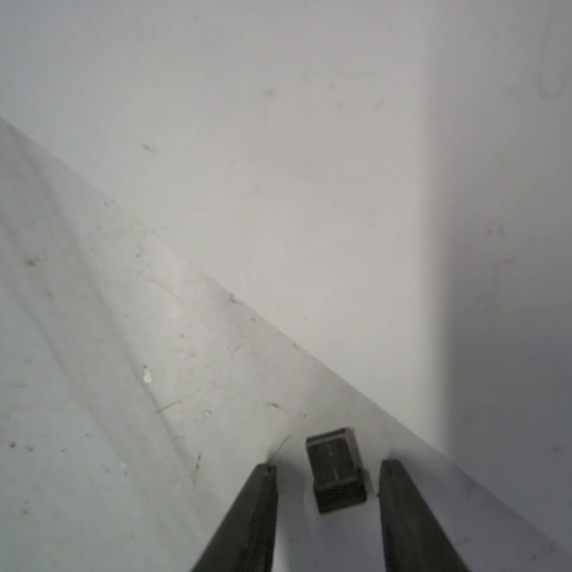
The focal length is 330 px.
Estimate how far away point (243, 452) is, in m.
0.097
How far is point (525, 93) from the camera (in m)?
0.074
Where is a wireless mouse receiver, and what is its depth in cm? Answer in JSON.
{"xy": [337, 471], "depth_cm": 9.5}
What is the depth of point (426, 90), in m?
0.074
